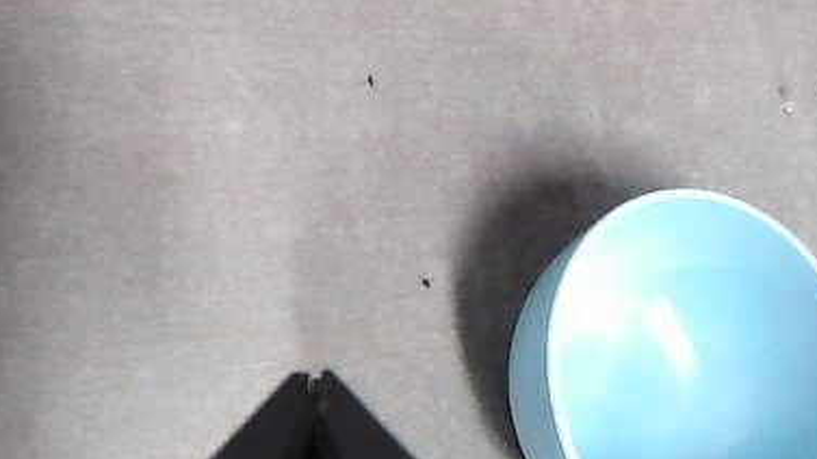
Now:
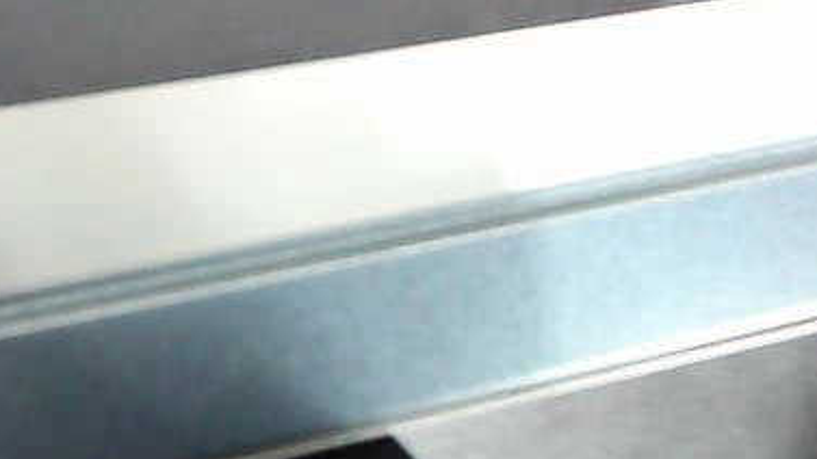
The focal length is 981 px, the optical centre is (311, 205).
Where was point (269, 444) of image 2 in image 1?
moved
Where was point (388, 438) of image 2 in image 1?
on the gripper
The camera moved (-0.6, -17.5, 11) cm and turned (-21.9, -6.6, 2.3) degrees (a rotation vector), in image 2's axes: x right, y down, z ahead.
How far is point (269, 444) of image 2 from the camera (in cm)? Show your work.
Same point in image 1: it moved, so can't triangulate
Estimated depth ≈ 9.7 cm
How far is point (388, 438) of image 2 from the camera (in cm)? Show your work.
Same point in image 1: it moves with the camera, so can't triangulate
Estimated depth ≈ 10.8 cm
